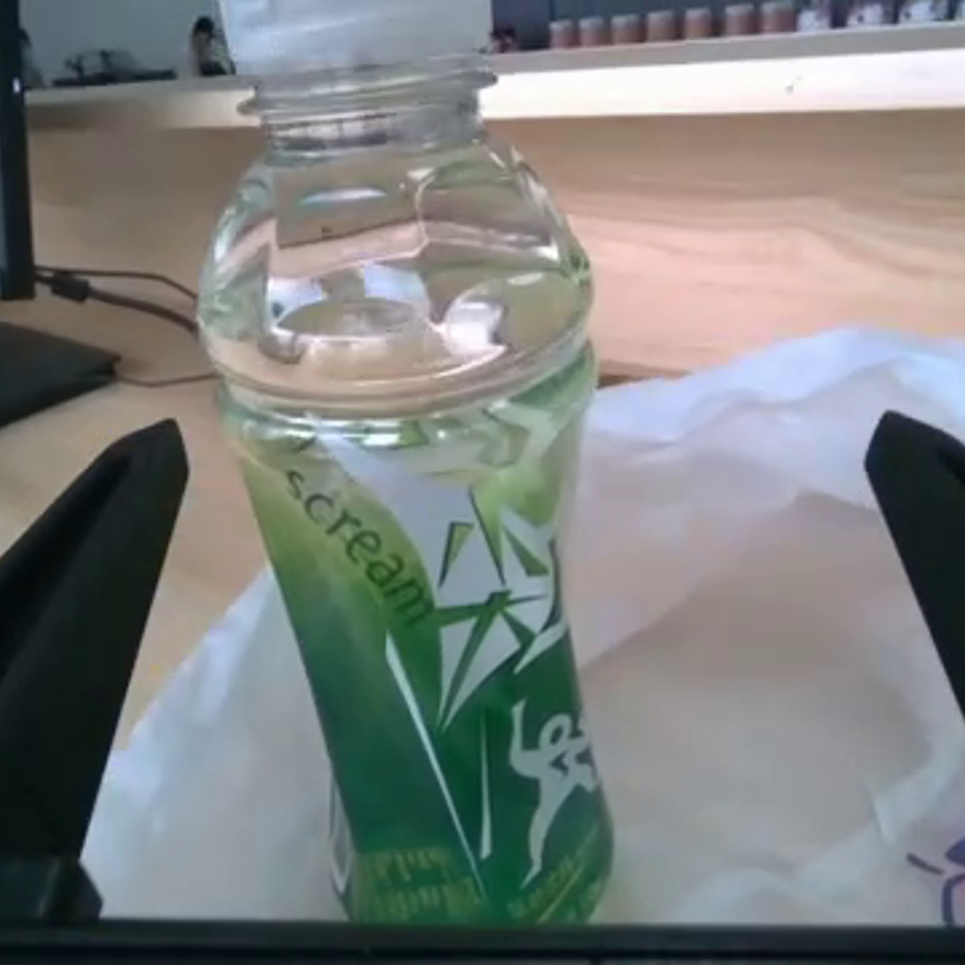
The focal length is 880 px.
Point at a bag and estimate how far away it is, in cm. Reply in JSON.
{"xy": [797, 786], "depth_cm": 25.0}
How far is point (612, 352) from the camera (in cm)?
52.1
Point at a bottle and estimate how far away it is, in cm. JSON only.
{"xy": [398, 269], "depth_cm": 11.6}
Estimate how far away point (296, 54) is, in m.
0.111
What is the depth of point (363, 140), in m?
0.116
